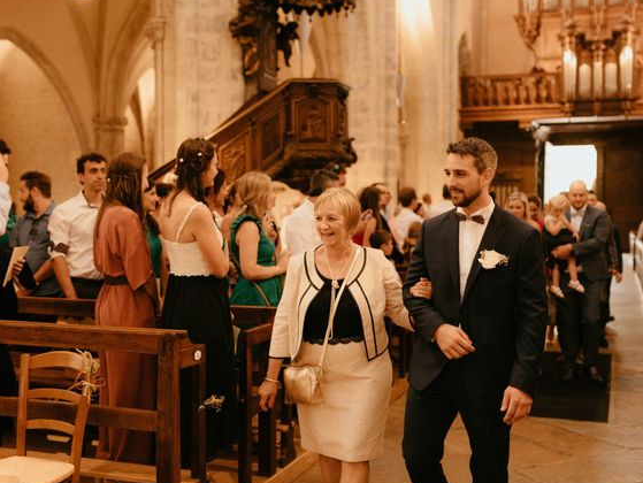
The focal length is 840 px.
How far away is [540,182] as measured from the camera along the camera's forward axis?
23.1m

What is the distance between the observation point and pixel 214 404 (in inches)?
161

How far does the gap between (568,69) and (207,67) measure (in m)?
12.8

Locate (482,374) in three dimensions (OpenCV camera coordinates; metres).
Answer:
(0.62, 0.51, 3.22)

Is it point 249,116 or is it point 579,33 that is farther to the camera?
point 579,33

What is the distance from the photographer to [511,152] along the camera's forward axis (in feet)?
76.6

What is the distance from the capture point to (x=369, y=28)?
15.6 meters

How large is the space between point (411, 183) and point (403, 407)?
602 inches

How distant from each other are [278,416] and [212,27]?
687 centimetres

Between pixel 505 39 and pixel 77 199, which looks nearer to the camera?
pixel 77 199

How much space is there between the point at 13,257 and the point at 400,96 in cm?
1680

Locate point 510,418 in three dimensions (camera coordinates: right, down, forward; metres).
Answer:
(0.70, 0.65, 3.10)

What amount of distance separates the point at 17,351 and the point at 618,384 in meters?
5.09

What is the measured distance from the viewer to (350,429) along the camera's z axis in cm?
342

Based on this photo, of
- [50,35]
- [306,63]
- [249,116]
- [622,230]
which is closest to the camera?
[249,116]

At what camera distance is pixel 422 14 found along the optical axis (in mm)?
20501

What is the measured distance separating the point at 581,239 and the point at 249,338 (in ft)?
13.6

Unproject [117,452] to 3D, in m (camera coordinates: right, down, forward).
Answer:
(-1.04, 1.07, 4.29)

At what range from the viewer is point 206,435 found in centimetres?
422

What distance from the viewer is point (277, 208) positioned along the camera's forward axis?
14.7 metres

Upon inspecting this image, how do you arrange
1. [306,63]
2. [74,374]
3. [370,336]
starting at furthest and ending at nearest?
[306,63] > [74,374] > [370,336]

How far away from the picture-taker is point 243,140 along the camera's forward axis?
10429 mm

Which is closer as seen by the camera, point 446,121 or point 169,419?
point 169,419
